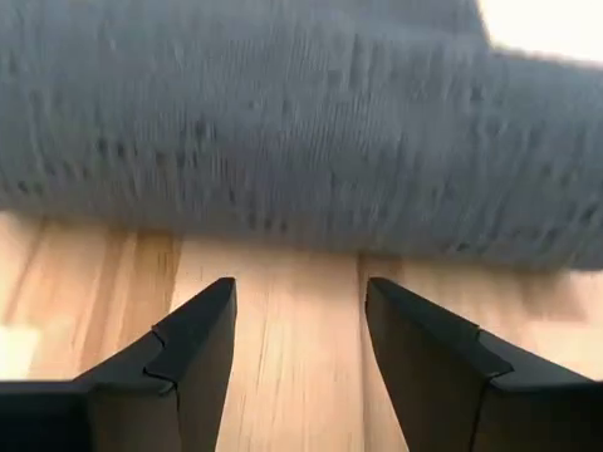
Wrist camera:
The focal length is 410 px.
Measure the gap from the fingertips to the textured weave. No need to be exact. Tell me briefly. The Euclidean distance from the gripper fingertips to the textured weave is 5cm.
